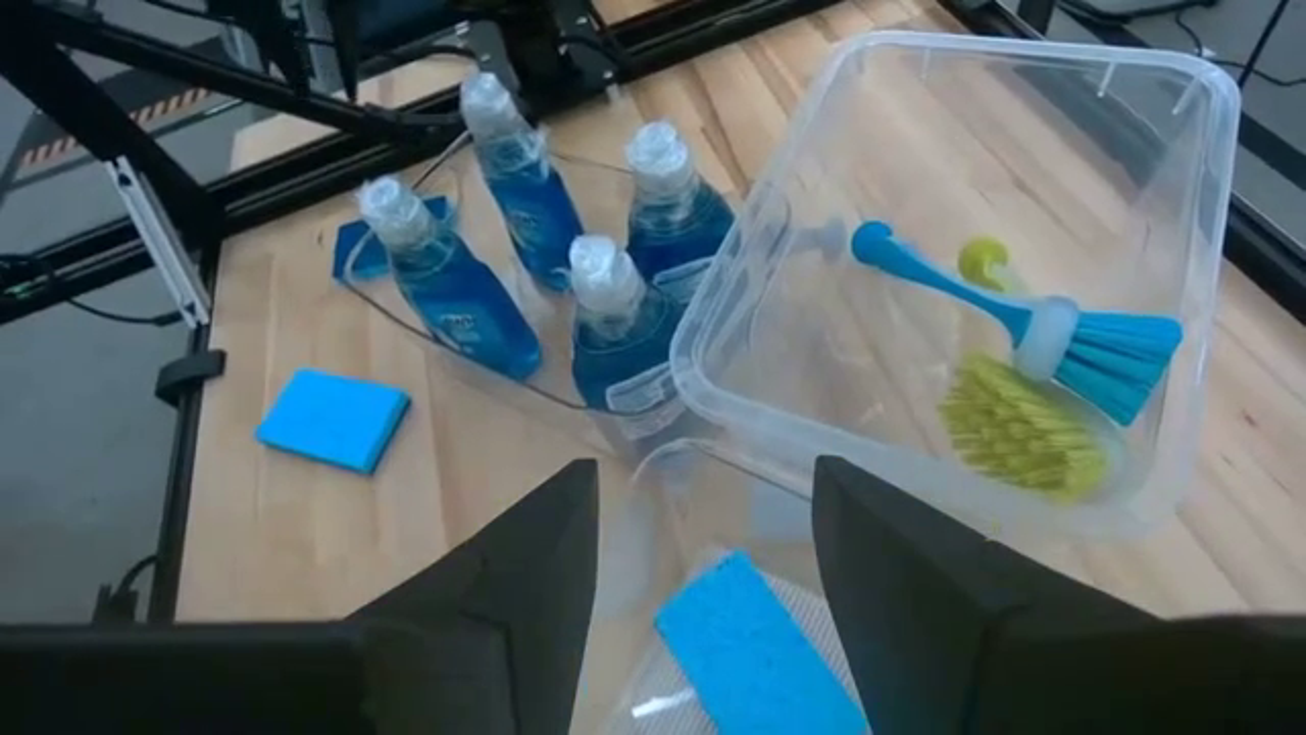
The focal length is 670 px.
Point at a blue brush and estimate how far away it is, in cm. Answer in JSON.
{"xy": [1104, 350], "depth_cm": 22.7}
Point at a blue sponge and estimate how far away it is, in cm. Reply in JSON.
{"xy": [333, 417], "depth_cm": 48.3}
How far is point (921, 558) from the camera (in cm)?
7.1
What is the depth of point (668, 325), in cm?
33.9
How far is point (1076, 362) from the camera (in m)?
0.233
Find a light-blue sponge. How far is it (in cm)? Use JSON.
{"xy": [768, 687], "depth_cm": 32.4}
